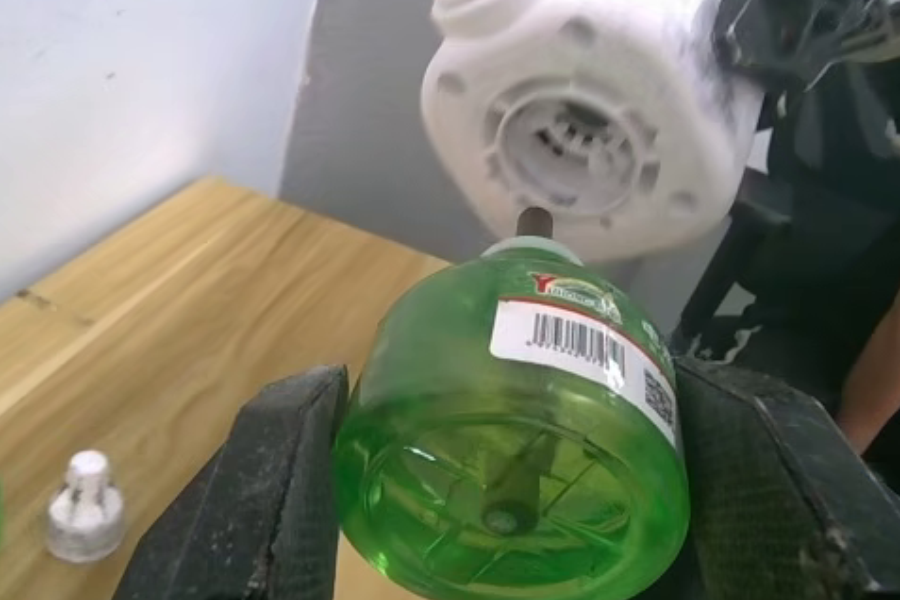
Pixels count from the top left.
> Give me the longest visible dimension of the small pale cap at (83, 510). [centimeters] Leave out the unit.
4.3
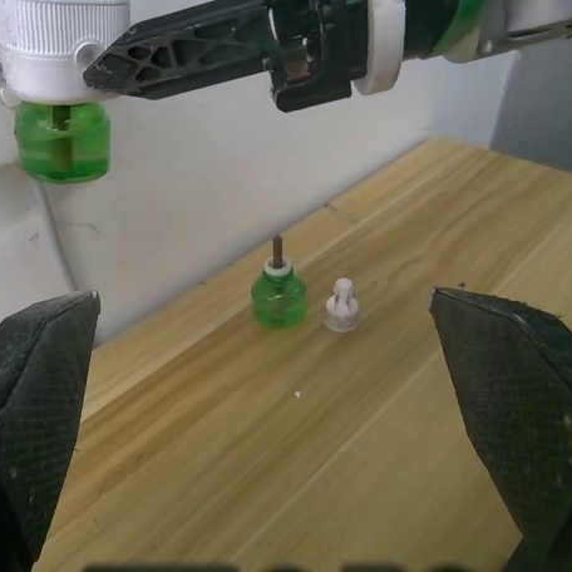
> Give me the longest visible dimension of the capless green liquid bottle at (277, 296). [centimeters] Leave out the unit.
7.2
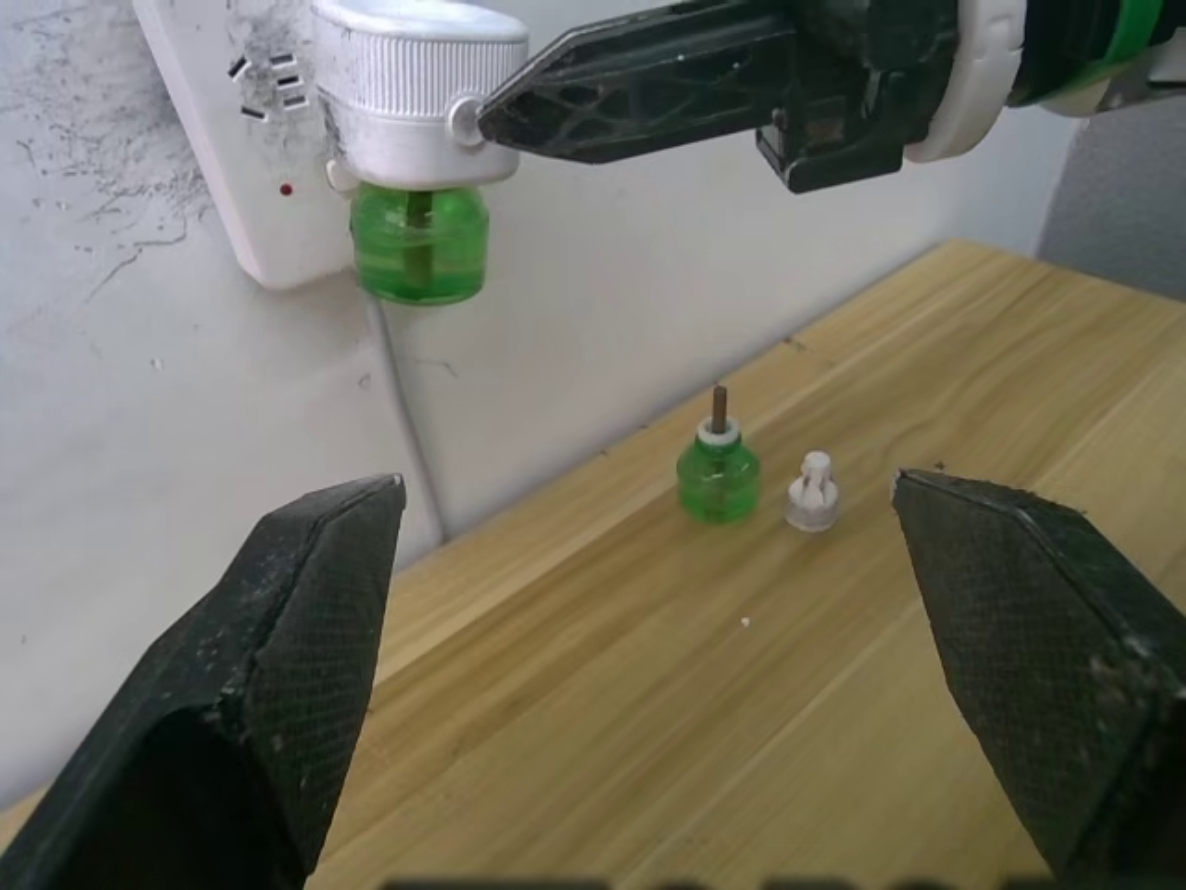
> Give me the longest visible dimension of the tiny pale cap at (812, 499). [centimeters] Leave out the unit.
4.1
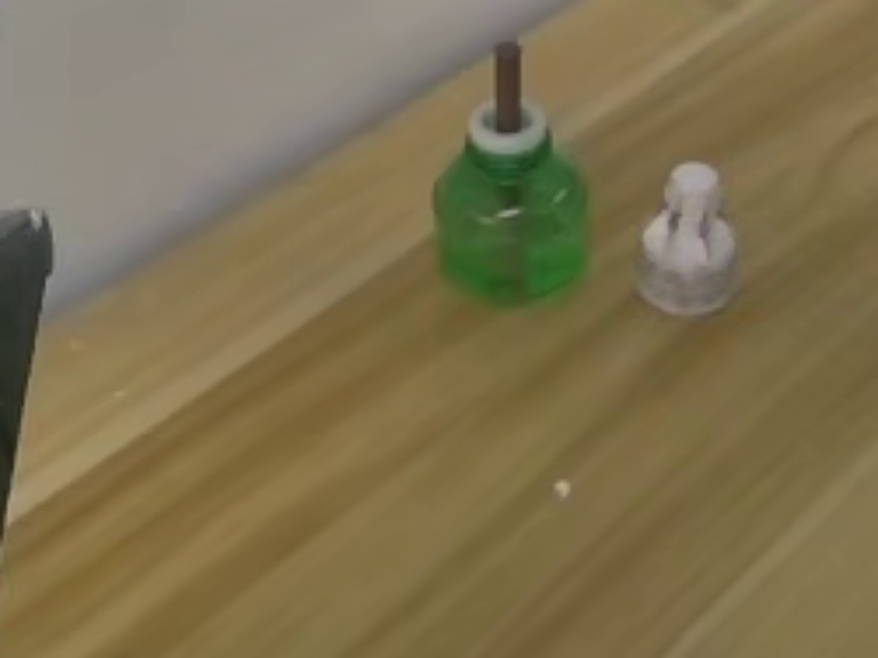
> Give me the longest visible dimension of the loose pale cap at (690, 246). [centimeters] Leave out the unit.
4.2
